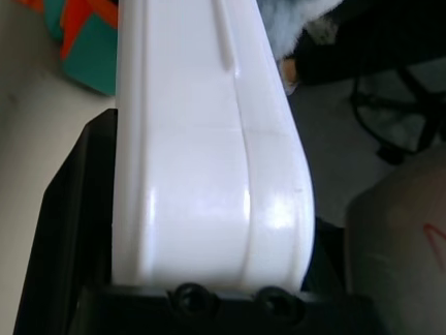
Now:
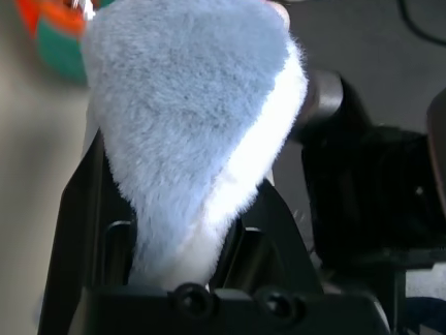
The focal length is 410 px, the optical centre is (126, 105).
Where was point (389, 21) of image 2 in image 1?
[329, 127]
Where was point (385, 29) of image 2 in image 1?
[325, 133]
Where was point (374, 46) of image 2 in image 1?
[313, 145]
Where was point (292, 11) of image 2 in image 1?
hidden
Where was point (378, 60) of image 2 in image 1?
[314, 159]
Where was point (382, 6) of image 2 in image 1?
[326, 113]
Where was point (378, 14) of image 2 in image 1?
[321, 119]
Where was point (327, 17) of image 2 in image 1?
hidden
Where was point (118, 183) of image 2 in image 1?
moved
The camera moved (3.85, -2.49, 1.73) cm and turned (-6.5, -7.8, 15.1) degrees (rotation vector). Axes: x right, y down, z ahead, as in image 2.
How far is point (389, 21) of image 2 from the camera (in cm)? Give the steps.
In image 1: (329, 127)
Lens distortion: small
Without the rotation = (329, 127) rotated by (6.5, 7.8, -15.1) degrees = (398, 14)
Shift in x = 398 - 389 = 9 px, too small to triangulate
Estimated depth ~ 149.2 cm
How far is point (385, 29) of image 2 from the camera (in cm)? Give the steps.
In image 1: (325, 133)
Lens distortion: small
Without the rotation = (325, 133) rotated by (6.5, 7.8, -15.1) degrees = (394, 22)
Shift in x = 394 - 385 = 9 px, too small to triangulate
Estimated depth ~ 148.0 cm
